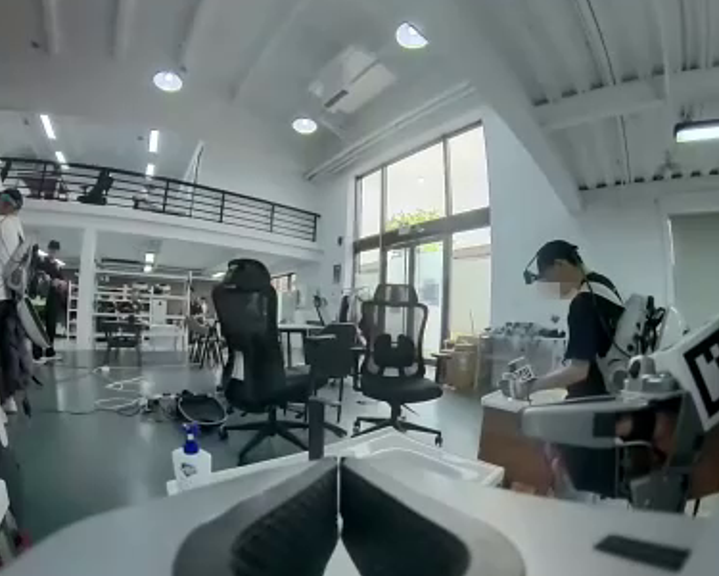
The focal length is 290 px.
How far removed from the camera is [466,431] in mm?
2241

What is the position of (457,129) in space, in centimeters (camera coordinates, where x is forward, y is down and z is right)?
(507.5, -298.8, 186.2)

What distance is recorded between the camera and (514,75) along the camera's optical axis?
164.0cm

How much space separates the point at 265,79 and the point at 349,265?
4455 mm

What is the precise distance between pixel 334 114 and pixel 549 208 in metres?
4.93

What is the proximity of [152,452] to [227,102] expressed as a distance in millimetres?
7258

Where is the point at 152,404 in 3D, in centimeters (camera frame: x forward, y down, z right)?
(190.1, 93.3, -168.6)

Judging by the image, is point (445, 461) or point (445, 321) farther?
point (445, 321)

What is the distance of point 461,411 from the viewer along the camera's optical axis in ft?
9.09

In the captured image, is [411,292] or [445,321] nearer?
[411,292]

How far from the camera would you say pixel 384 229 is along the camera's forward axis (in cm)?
630.4

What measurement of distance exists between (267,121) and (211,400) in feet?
22.54

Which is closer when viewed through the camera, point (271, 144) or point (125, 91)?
point (125, 91)

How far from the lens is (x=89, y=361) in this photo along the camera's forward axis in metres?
3.11

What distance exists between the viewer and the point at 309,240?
288.15 inches

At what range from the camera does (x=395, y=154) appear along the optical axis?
6068mm

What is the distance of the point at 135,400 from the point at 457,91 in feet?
20.24

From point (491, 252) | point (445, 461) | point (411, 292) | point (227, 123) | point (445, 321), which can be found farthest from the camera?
point (227, 123)

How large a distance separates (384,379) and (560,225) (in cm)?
322.4

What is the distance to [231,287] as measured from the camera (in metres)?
1.41

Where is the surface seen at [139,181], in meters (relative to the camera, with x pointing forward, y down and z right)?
(5.164, -2.449, -4.741)

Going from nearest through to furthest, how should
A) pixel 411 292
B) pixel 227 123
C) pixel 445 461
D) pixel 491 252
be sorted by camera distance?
pixel 445 461, pixel 411 292, pixel 491 252, pixel 227 123

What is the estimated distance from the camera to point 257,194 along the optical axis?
672.6 centimetres
